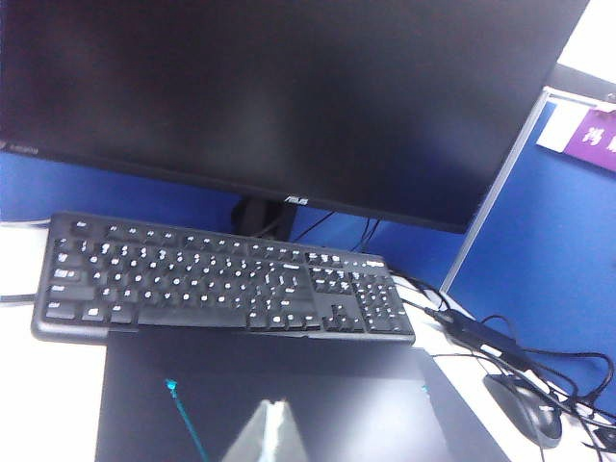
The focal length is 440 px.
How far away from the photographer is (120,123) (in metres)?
0.414

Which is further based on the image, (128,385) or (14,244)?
(14,244)

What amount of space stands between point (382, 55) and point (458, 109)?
0.450 feet

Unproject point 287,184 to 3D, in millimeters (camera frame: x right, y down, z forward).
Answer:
(-34, -57, 517)

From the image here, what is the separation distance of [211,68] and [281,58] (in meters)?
0.071

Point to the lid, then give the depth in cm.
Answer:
(318, 386), 40.7 cm

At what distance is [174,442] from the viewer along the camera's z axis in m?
0.309

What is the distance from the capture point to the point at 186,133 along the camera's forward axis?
44.2 cm

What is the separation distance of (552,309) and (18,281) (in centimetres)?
79.1

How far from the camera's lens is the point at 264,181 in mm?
503

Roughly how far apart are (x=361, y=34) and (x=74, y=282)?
1.235ft

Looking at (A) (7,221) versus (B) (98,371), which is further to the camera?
(A) (7,221)

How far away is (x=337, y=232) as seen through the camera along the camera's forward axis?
0.777 m

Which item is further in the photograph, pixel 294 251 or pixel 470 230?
pixel 470 230

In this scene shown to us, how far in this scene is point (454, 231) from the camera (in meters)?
0.675

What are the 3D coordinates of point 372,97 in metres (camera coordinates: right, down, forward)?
(0.065, -0.154, 0.501)

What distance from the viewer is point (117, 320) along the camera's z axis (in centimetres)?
40.7

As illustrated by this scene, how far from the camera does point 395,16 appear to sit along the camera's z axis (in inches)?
18.15
